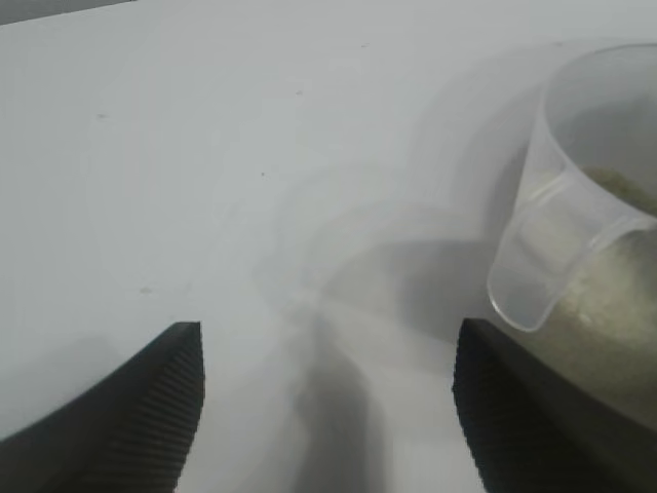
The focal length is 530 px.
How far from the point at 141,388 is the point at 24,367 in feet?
0.414

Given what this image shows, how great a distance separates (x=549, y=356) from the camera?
178mm

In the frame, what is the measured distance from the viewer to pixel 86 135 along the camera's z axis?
10.18 inches

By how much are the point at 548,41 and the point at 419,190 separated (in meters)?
0.135

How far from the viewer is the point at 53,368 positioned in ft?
0.608

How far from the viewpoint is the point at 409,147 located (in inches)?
9.61

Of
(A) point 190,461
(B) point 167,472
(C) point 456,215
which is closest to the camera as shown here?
(B) point 167,472

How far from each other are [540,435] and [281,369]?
0.375ft

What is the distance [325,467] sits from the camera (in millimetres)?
164

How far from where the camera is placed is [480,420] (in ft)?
0.349

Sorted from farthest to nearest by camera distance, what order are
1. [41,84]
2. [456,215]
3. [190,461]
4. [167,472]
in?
[41,84]
[456,215]
[190,461]
[167,472]

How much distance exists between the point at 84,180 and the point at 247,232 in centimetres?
8.3

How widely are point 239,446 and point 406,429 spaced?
0.172ft

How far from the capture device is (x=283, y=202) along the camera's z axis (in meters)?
0.227

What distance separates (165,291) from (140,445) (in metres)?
0.122

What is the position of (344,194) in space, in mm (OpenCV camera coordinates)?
(4, -17, 228)

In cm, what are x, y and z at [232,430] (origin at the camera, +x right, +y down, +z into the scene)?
(-3.2, 6.3, 16.9)

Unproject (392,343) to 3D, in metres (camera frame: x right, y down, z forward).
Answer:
(0.021, 0.039, 0.186)

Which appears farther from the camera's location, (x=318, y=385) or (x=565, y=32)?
(x=565, y=32)

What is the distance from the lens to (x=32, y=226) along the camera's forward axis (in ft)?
0.736

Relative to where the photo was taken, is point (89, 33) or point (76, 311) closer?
point (76, 311)

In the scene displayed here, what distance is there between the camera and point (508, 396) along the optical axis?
3.65 inches

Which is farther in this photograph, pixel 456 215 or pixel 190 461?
pixel 456 215
